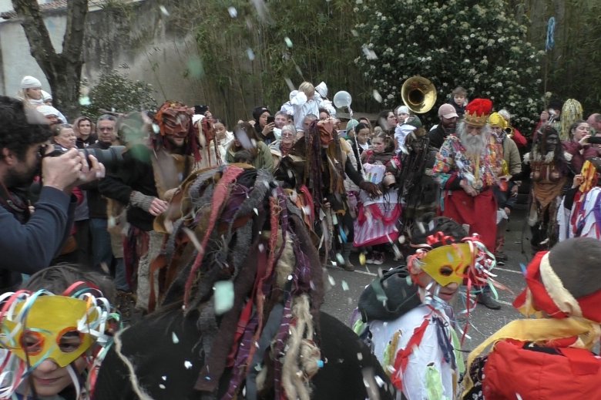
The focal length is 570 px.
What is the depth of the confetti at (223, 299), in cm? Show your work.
Edges: (220, 280), (222, 314)
True size ≈ 9.0 cm
Apparent size = √((222 − 220)² + (314 − 280)²) = 34 px
Distance from the camera = focal length × true size ÷ apparent size = 570 × 9.0 ÷ 34 = 150.9 cm
